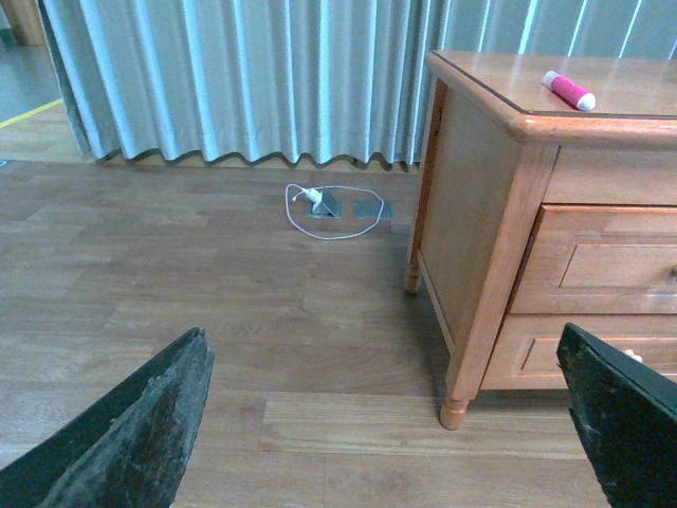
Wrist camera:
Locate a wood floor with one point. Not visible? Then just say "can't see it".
[160, 275]
